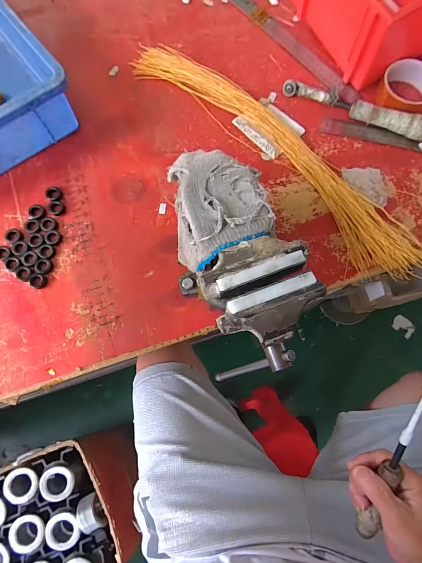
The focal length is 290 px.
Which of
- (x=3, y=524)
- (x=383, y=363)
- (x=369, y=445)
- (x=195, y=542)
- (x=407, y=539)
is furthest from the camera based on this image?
(x=383, y=363)

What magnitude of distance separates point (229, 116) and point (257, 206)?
0.844 feet

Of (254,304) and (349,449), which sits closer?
(254,304)

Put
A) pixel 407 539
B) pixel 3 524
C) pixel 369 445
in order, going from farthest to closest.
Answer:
pixel 3 524 → pixel 369 445 → pixel 407 539

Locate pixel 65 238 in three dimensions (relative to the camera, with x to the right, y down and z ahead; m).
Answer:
(-0.195, -0.053, 0.418)

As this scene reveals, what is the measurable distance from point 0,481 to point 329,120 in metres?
1.047

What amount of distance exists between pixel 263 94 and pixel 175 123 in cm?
14.9

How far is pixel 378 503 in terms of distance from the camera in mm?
262

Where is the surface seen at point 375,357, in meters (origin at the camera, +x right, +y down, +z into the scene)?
(0.645, 0.302, 1.060)

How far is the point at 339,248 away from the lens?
399mm

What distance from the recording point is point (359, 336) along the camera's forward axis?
1105 mm

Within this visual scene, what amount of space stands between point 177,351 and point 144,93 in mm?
421

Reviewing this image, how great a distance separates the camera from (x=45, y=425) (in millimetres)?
1050

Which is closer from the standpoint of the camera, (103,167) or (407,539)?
(407,539)

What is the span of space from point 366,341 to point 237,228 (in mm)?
1040

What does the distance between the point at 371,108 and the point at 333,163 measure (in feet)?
0.313

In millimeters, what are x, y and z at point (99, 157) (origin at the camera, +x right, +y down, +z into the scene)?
(-160, -176, 463)

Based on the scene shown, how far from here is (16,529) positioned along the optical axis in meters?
0.647

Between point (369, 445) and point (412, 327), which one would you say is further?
point (412, 327)

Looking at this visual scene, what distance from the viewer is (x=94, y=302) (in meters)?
0.386

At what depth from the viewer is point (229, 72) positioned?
51.7cm

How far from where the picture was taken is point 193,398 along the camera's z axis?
468mm

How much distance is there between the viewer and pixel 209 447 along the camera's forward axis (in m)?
0.426
